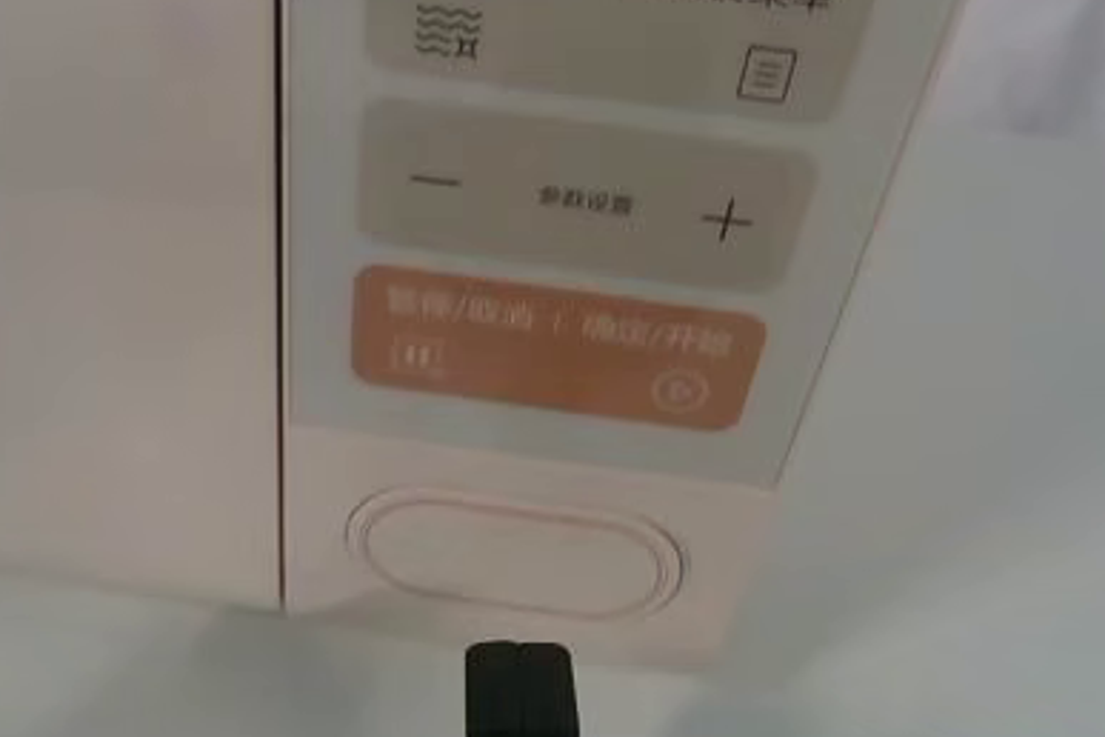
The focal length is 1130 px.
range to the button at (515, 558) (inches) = 8
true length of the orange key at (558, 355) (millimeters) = 59
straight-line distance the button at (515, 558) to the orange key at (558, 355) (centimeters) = 5
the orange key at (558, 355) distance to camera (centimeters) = 17
